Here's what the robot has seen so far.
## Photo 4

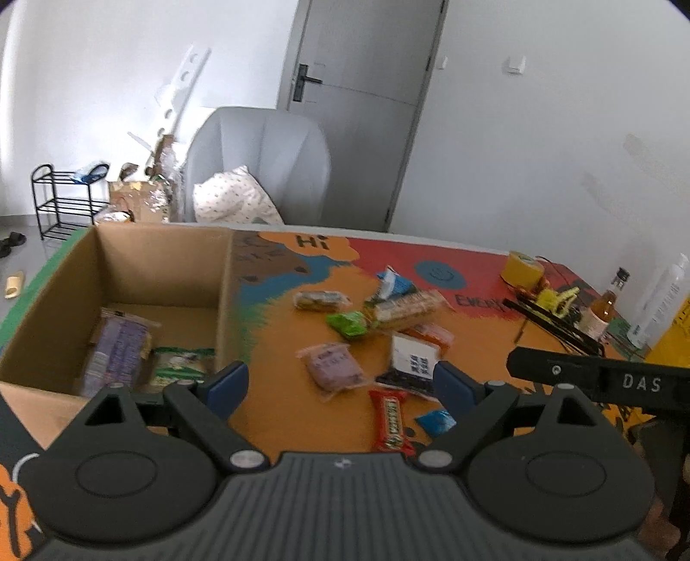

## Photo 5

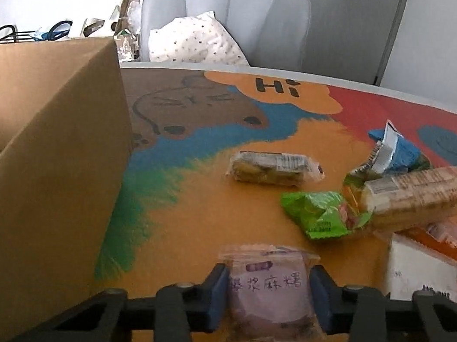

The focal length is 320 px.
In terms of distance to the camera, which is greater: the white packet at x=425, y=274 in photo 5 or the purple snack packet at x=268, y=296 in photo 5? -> It would be the white packet.
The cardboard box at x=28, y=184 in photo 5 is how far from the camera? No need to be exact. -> The depth is 3 inches.
